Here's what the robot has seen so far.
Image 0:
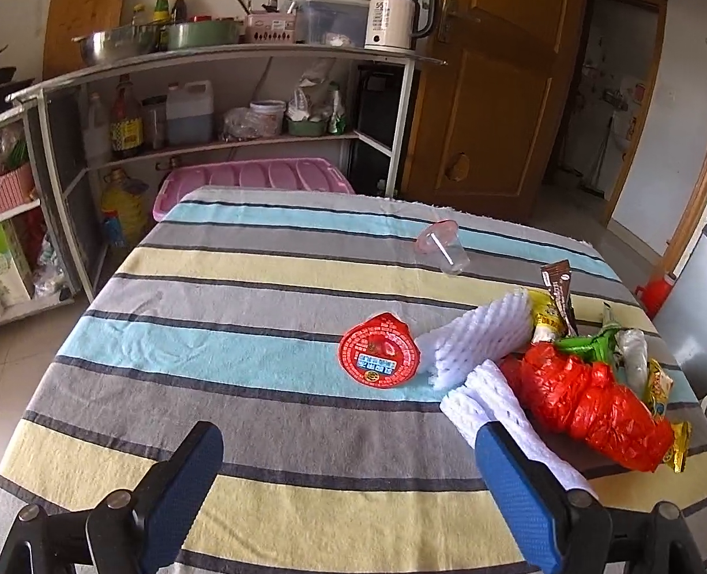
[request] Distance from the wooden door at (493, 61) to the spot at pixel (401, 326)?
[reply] 132.0 cm.
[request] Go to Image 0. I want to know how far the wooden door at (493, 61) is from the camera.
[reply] 105.4 cm.
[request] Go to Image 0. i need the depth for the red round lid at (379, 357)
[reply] 20.2 cm.
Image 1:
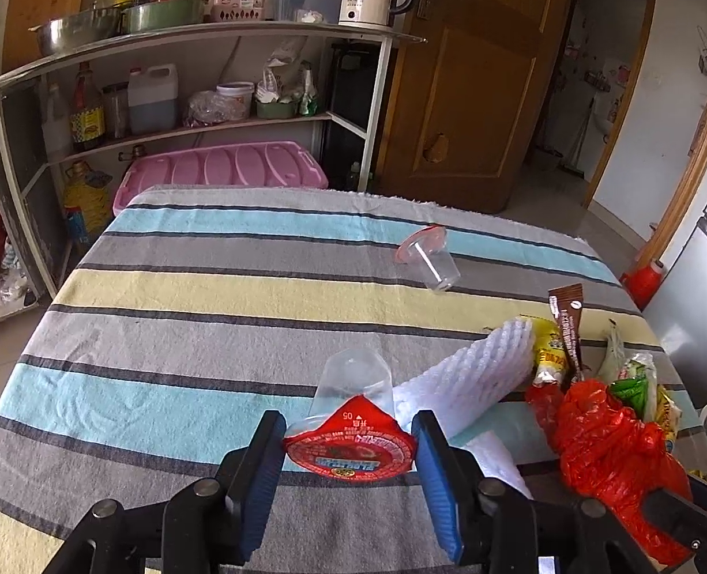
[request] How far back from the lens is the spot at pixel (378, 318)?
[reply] 24.5 cm.
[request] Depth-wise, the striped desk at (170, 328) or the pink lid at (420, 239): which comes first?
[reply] The striped desk.
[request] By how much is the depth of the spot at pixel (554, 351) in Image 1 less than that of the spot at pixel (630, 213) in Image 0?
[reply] 174.9 cm.
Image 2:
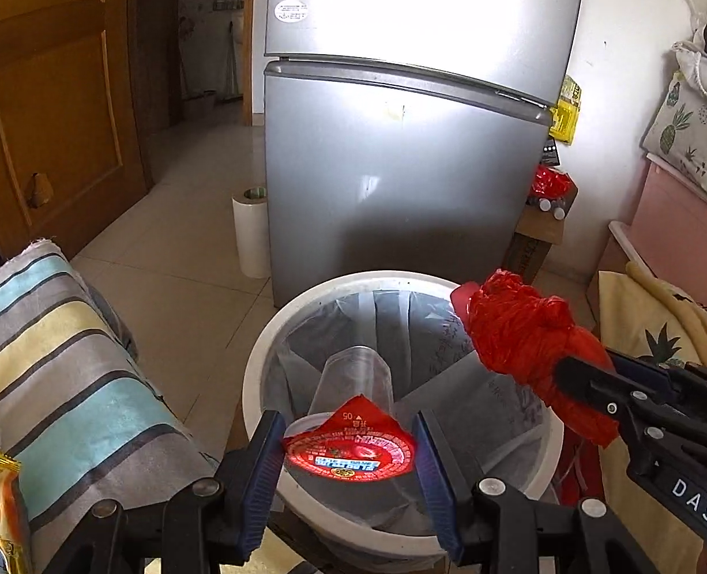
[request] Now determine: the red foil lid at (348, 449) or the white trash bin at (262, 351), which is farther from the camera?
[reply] The white trash bin.
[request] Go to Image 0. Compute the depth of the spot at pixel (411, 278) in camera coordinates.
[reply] 31.3 cm.
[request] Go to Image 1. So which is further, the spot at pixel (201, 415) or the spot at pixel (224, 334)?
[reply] The spot at pixel (224, 334).
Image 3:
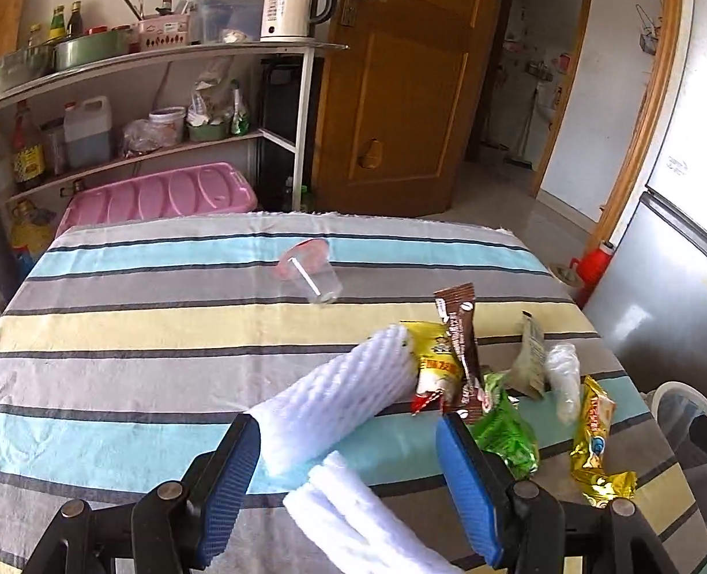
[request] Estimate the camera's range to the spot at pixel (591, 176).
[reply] 196.9 cm.
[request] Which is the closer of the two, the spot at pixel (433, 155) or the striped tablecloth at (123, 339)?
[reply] The striped tablecloth at (123, 339).
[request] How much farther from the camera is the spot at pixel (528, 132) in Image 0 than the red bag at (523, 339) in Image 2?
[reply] 116.3 cm.
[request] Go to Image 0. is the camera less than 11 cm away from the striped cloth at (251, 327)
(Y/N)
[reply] N.
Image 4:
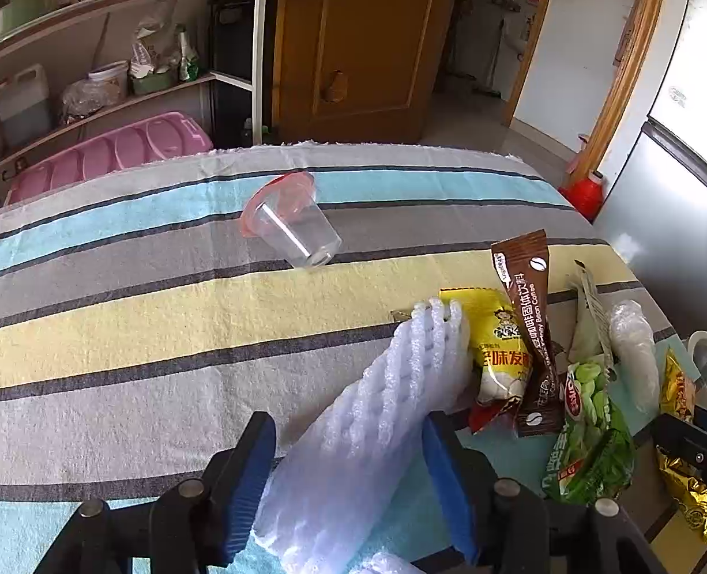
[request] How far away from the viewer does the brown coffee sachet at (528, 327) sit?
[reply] 13.4 cm.
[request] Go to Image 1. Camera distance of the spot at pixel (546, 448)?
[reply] 18.0 cm.
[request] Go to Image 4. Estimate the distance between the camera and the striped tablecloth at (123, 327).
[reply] 14.6 cm.
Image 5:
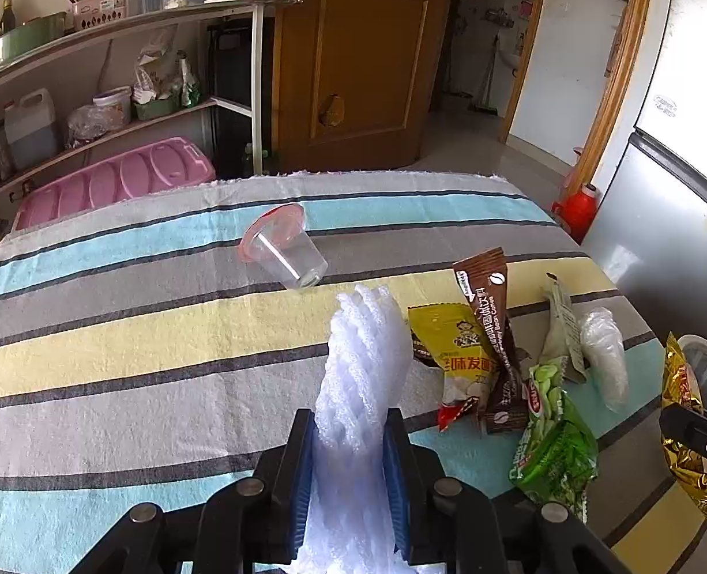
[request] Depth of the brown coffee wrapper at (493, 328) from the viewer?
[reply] 15.6 cm.
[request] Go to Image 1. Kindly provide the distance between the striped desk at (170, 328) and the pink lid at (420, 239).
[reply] 19.1 cm.
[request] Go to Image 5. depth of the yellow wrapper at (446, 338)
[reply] 16.1 cm.
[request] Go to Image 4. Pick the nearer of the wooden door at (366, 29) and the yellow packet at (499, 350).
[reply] The yellow packet.
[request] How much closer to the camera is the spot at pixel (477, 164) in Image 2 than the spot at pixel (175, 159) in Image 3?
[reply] 51.2 cm.
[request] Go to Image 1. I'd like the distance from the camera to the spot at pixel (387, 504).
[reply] 14.7 cm.
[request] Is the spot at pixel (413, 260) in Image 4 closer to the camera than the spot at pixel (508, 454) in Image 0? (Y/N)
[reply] N.
